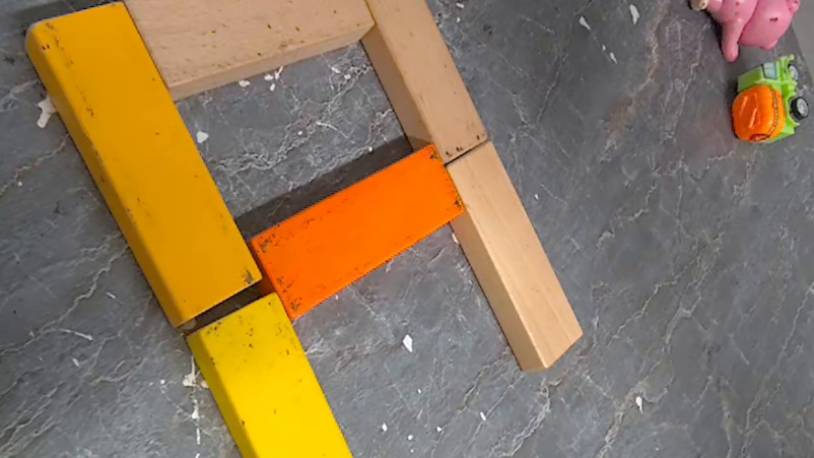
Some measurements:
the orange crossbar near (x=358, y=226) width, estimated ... 1 inch
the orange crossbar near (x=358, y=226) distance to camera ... 10 inches
